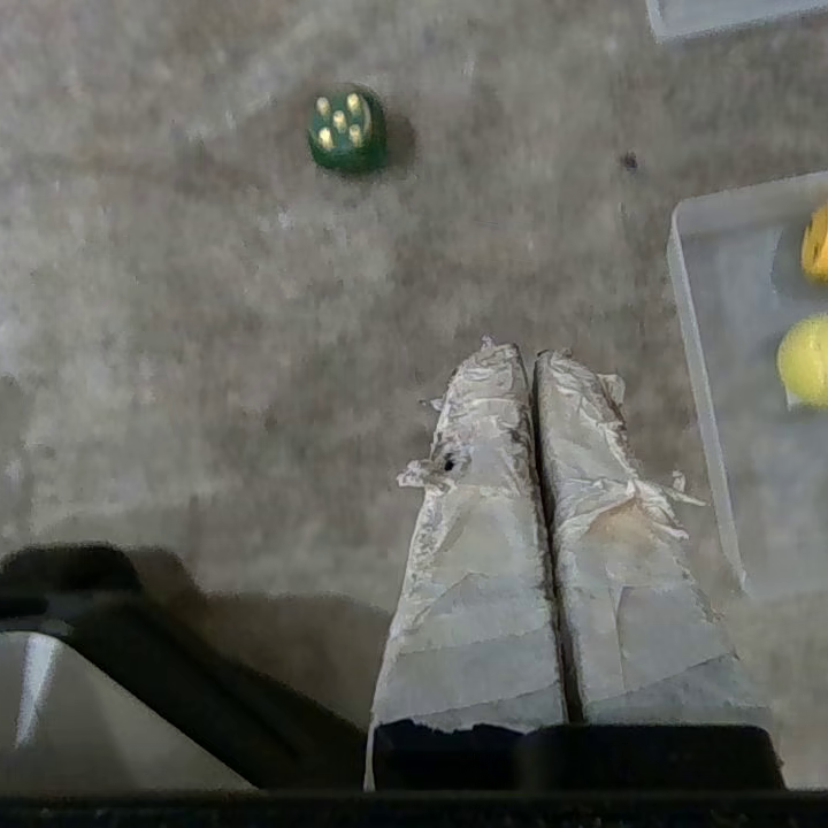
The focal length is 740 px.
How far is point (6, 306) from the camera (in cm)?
60.3
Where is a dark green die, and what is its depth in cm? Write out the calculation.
Pixel: (346, 116)
Endpoints: (343, 87), (349, 173)
Size in the image = √((349 - 343)² + (173 - 87)²) = 86 px
Physical size ≈ 5.9 cm
Distance from the camera = focal length × physical size / size in the image = 740 × 5.9 / 86 = 50.8 cm
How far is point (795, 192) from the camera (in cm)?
49.6
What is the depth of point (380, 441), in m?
0.579
